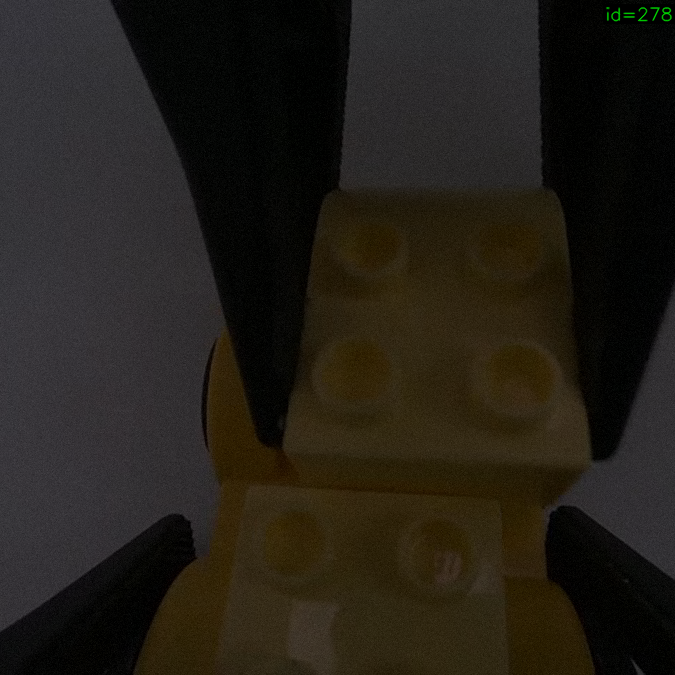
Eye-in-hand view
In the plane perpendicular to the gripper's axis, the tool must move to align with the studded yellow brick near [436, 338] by 0.008 meters right and 0.045 meters up.
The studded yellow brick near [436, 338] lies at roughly 0.064 meters from the camera.
